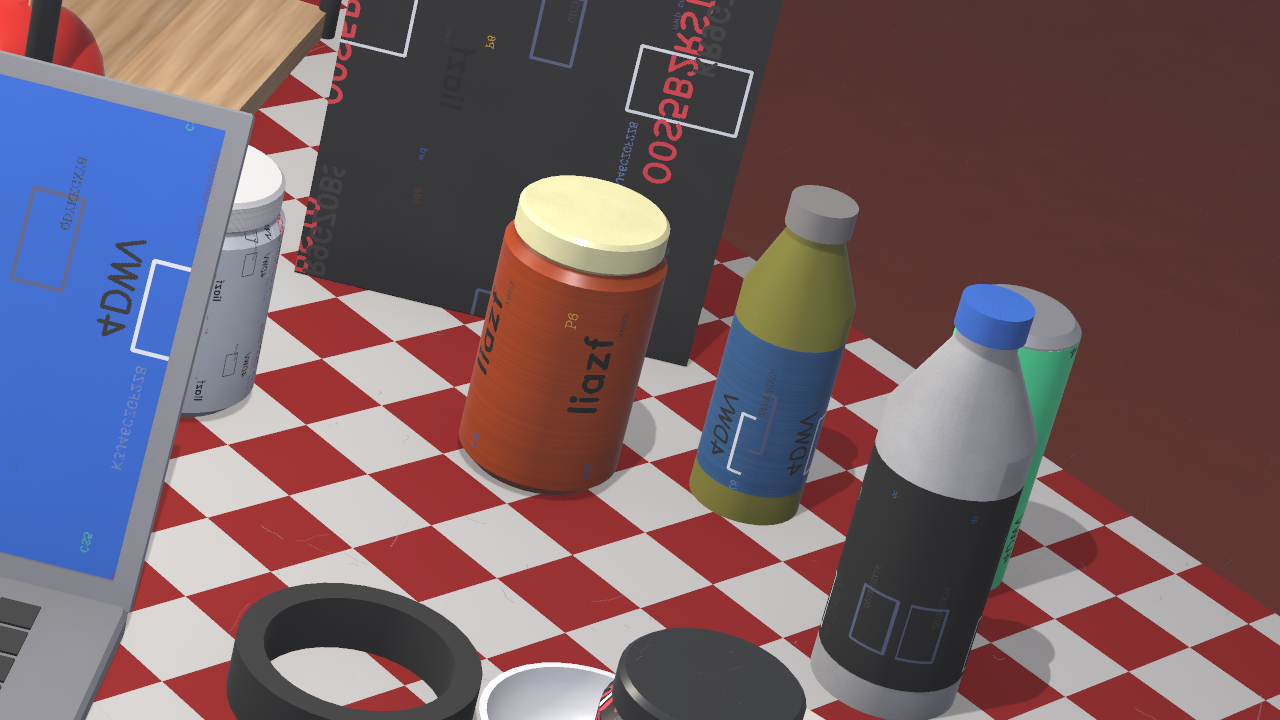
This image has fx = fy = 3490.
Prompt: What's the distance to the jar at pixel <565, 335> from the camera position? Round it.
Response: 1.5 m

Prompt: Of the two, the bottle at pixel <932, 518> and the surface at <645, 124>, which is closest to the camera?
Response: the bottle at pixel <932, 518>

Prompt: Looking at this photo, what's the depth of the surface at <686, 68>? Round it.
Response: 1.6 m

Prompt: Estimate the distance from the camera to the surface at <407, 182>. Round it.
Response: 1.6 m

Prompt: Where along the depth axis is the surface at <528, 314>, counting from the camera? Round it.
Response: 1.5 m

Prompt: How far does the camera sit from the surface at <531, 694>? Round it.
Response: 1.4 m

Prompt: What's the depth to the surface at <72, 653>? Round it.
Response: 1.3 m

